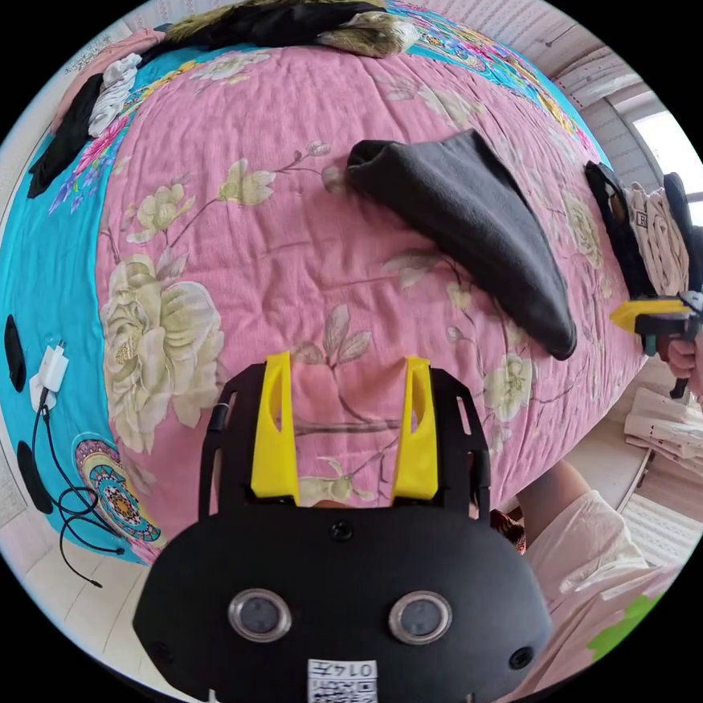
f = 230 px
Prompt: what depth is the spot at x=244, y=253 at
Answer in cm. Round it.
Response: 16

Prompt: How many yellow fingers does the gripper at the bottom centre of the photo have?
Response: Two fingers

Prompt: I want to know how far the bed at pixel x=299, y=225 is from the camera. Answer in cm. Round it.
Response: 17

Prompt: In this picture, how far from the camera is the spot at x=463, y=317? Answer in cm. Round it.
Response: 19

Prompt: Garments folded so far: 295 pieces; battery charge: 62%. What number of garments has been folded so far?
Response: So far, 295 pieces have been folded.

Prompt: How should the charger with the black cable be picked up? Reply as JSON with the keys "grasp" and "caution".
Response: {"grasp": "hold the white plug body rather than the cable", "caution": "lift slowly so the loose cable does not snag"}

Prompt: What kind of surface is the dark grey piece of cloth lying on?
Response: It is lying on a bed with a pink floral cover.

